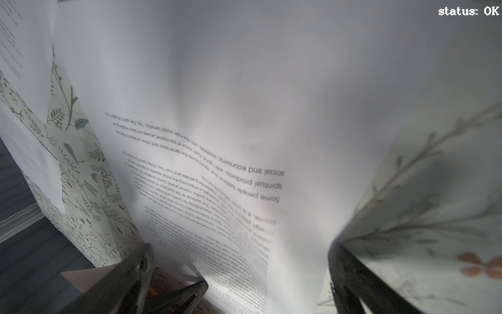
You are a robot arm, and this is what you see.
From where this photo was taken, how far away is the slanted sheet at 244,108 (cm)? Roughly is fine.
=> 8 cm
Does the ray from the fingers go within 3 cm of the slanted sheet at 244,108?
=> No
